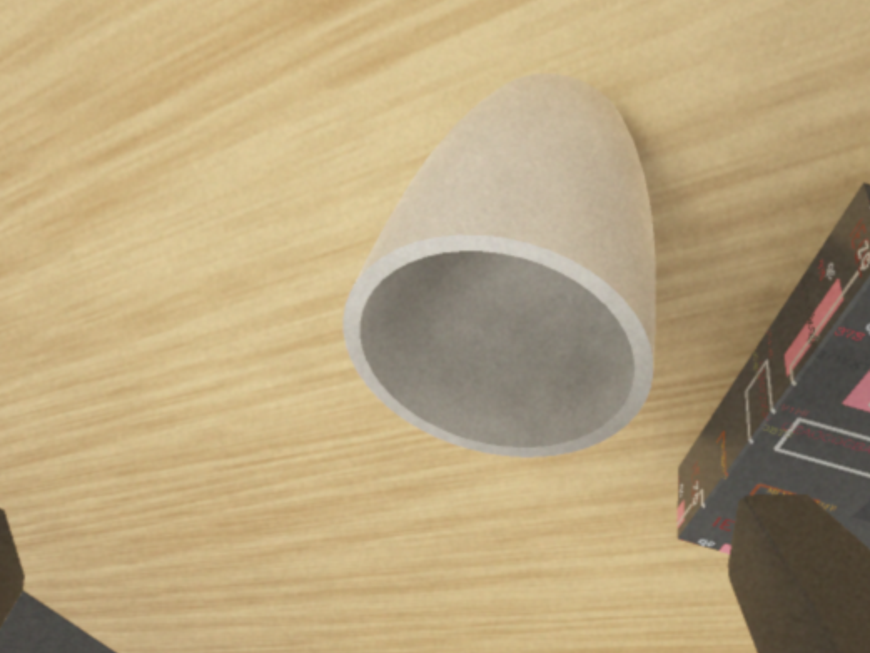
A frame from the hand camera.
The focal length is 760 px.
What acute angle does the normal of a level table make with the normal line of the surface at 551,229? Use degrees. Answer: 90
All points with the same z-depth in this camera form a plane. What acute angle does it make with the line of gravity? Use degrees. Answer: 43
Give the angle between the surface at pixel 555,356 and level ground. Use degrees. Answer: 87
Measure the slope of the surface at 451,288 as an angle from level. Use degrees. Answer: 85
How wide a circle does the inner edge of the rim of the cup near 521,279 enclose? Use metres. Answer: 0.054
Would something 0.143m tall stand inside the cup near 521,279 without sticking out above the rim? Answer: No.
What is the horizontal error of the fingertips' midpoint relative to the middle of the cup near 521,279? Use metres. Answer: 0.028
